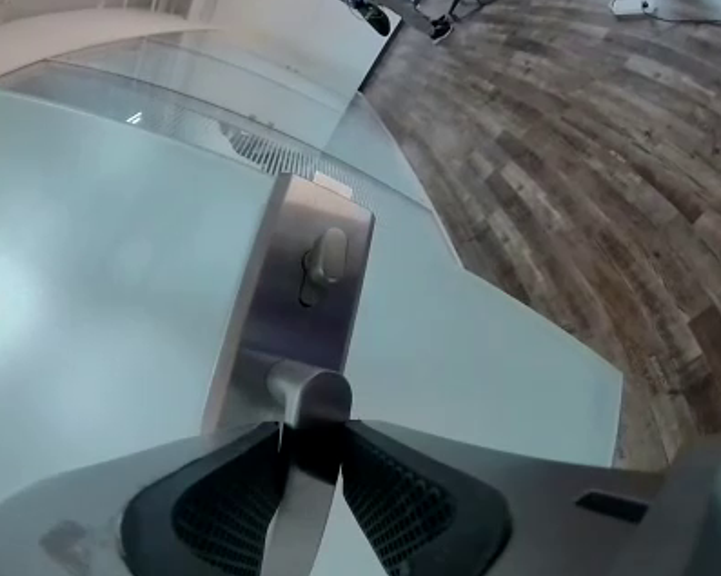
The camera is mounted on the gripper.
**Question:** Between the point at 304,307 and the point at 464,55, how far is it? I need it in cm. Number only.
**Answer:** 255.5

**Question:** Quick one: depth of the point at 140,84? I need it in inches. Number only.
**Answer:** 33.8

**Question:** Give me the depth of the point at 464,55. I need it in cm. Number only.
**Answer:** 173.6

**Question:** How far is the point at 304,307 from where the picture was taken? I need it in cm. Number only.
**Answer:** 13.3

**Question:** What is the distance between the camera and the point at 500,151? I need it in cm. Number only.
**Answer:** 131.0

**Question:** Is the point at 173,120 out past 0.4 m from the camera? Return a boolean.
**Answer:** true

